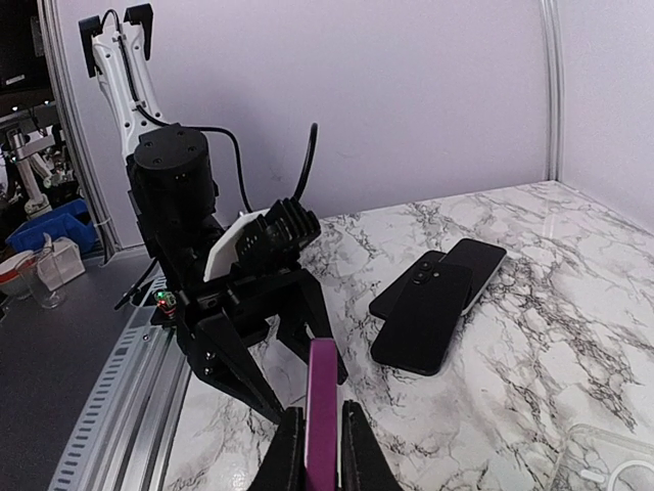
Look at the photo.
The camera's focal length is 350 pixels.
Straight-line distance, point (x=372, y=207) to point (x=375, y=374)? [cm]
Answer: 45.6 centimetres
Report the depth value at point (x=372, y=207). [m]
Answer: 0.716 metres
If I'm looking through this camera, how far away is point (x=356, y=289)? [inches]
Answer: 17.2 inches
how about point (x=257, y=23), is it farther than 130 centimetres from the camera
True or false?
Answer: false
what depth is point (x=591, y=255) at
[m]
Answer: 0.396 metres
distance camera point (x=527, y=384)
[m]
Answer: 0.256 metres
